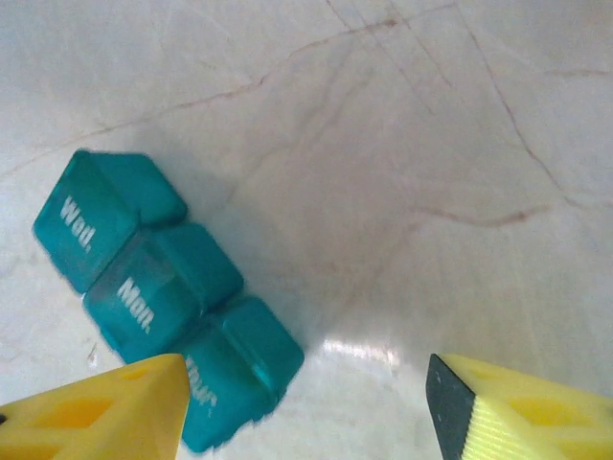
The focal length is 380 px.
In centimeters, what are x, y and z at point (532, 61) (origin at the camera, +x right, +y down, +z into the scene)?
(4.9, -3.6, 7.9)

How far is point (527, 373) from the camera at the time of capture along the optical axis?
9.0cm

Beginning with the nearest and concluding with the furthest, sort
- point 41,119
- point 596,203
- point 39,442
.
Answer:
point 39,442
point 596,203
point 41,119

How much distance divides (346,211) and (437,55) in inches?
1.67

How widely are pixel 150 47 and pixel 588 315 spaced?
0.14 metres

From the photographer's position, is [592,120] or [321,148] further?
[321,148]

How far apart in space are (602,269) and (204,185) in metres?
0.10

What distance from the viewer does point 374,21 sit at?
89mm

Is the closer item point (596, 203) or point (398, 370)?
point (596, 203)

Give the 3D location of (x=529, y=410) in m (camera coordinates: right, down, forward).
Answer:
(0.040, 0.031, 0.065)

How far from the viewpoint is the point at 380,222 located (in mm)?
97

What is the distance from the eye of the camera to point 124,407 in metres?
0.07

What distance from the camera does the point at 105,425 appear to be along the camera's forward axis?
0.200 feet

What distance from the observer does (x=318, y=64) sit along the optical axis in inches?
3.78

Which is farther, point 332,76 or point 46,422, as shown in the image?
point 332,76

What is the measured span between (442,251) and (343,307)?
0.03 meters

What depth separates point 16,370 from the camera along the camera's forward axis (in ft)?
0.57

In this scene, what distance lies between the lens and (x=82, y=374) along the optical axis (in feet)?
0.51

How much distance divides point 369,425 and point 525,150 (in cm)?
8.4

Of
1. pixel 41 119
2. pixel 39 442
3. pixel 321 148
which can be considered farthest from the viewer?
pixel 41 119

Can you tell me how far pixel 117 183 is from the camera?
0.335 feet

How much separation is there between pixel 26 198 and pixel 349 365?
14.0cm

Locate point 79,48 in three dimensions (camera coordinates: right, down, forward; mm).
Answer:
(-74, -61, 125)
